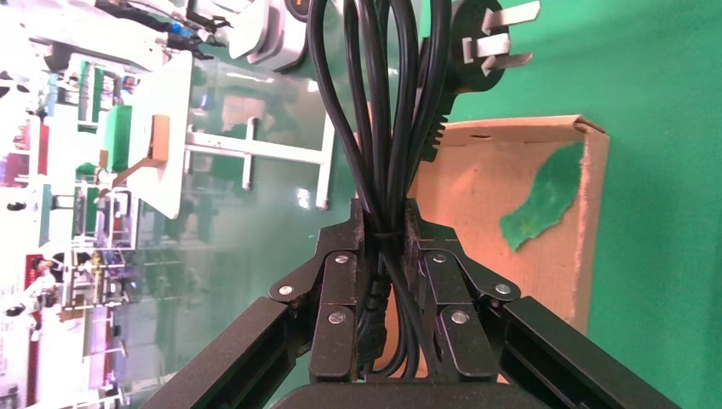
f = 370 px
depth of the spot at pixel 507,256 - 315 millimeters
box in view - YES
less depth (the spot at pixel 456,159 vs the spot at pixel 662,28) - The spot at pixel 662,28
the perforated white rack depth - Not in the image
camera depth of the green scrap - 293 millimeters
